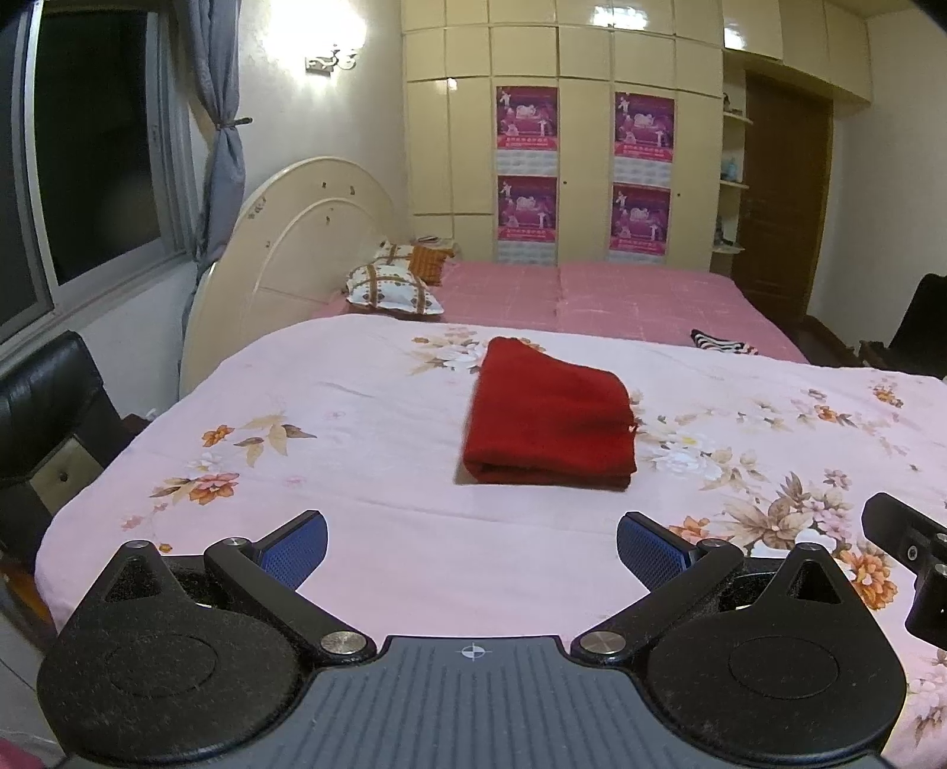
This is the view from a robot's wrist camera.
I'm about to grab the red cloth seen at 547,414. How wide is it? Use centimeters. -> 22.0 cm
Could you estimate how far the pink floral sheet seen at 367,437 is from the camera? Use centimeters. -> 60.8 cm
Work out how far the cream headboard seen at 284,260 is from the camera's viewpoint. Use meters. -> 1.463 m
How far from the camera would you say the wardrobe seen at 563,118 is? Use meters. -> 2.285 m
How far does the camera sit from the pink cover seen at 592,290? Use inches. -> 71.6 in
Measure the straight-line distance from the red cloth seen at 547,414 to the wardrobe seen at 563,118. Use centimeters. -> 253.3 cm
